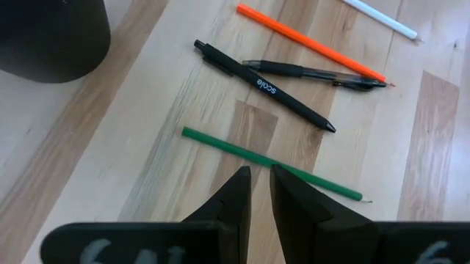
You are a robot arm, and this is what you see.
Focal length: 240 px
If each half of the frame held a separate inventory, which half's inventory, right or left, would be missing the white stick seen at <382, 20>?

left

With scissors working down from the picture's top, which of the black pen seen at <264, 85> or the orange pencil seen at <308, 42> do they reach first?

the orange pencil

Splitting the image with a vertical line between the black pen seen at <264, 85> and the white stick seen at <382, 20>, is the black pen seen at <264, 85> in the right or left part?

left

